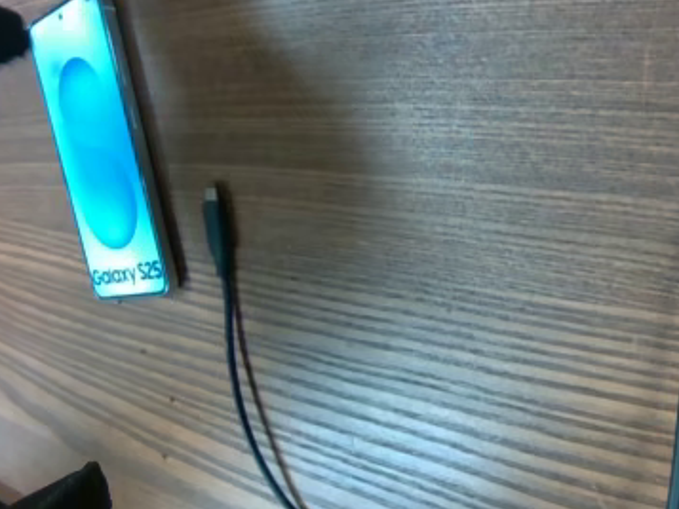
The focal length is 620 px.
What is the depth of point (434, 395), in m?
0.24
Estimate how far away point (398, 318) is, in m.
0.24
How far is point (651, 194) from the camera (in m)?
0.18
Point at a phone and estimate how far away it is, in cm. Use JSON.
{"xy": [77, 33], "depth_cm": 28.8}
